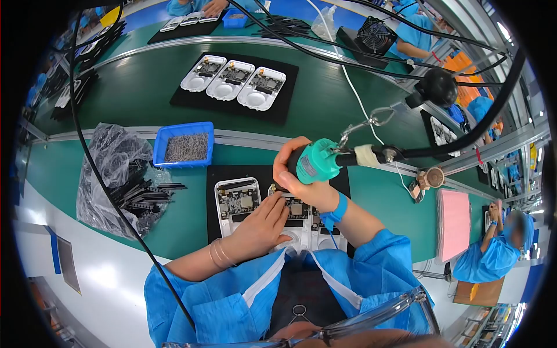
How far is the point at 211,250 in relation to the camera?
29.0cm

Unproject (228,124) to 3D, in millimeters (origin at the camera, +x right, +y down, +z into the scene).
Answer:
(-143, -156, 431)

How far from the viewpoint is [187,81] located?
41.0 cm

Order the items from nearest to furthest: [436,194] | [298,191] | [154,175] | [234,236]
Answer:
[298,191] < [234,236] < [154,175] < [436,194]

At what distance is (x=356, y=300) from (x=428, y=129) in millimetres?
769

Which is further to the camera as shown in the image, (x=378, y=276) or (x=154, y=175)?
(x=154, y=175)

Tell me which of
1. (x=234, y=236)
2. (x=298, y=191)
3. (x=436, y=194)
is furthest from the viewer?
(x=436, y=194)

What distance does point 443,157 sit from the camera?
0.570 metres

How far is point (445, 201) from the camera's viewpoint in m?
0.473

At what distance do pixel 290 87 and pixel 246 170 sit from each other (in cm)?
28.7

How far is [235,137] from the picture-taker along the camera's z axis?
0.428 m

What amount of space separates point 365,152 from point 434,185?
0.529 m

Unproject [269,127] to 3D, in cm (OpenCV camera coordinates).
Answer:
(-3.5, -14.6, 44.0)

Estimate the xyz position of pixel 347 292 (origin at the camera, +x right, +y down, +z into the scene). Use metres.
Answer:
(0.079, 0.132, 0.180)

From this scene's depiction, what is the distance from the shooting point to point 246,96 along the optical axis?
43.3cm

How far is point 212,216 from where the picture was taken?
0.353 meters

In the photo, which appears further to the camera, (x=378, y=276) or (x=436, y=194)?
(x=436, y=194)

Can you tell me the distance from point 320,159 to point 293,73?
0.459 metres

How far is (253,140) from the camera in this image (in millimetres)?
420

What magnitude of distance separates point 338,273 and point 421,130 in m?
0.687

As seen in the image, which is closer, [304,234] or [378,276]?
[378,276]

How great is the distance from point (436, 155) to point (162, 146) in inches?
38.61

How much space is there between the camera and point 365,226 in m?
0.305
